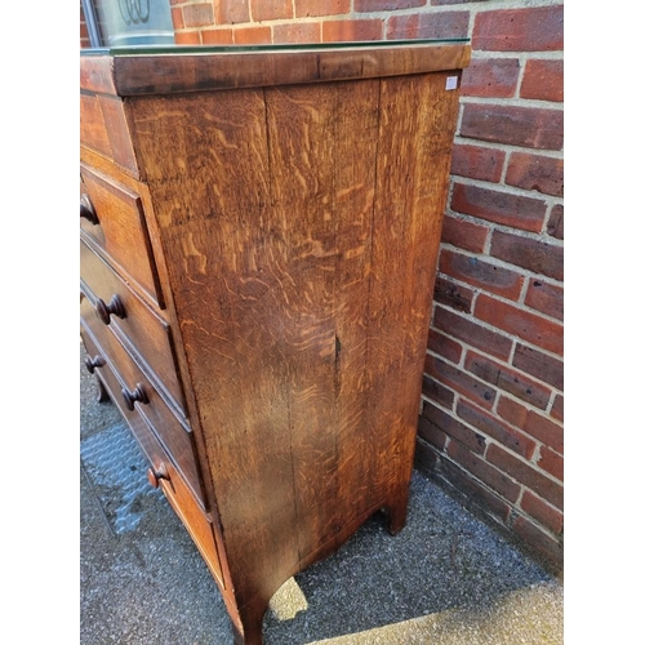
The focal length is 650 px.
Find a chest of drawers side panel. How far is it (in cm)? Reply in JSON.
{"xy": [301, 297], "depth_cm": 101.1}
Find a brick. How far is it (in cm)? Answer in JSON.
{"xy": [514, 125], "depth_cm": 118.1}
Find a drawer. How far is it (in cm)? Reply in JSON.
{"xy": [161, 465], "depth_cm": 128.5}
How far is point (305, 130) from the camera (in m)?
0.90
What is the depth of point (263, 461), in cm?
110.9
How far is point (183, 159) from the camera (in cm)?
81.8
